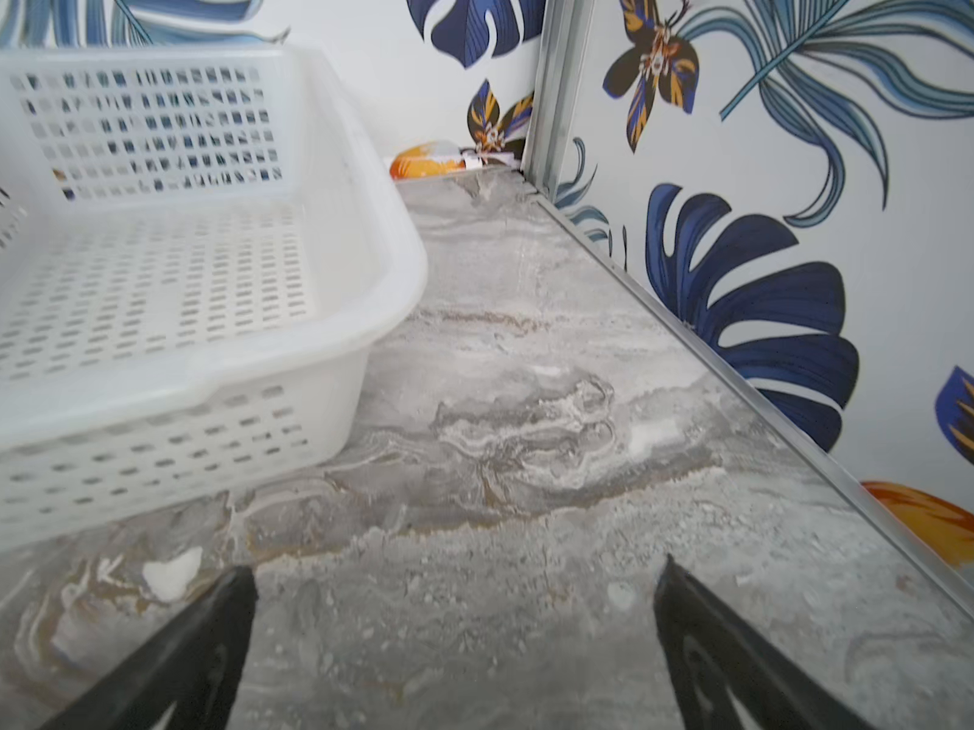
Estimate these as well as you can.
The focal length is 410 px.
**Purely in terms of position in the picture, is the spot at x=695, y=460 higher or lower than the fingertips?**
In the picture, the spot at x=695, y=460 appears higher than the fingertips.

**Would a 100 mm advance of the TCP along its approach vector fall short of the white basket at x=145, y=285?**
Yes.

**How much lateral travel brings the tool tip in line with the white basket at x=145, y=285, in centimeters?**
21.9 cm left, approximately.

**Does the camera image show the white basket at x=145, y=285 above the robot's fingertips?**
Yes.

